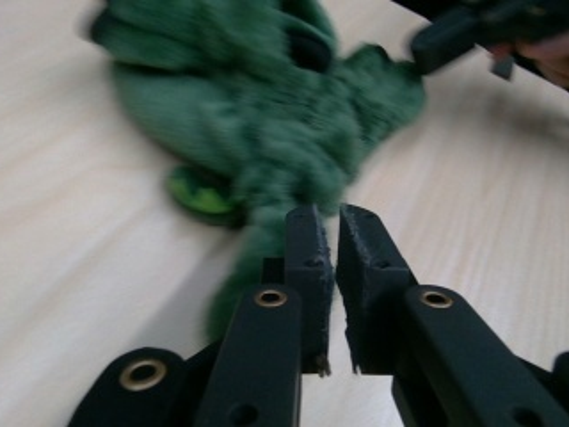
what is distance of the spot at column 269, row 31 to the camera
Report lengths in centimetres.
approximately 18.8 centimetres
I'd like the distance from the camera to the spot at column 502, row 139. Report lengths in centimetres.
approximately 29.1 centimetres
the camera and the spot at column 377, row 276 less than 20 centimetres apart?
yes
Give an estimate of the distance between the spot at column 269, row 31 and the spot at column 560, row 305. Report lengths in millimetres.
approximately 217 millimetres
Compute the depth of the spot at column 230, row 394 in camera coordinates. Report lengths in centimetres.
approximately 5.2 centimetres
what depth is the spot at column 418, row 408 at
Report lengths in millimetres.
approximately 68 millimetres
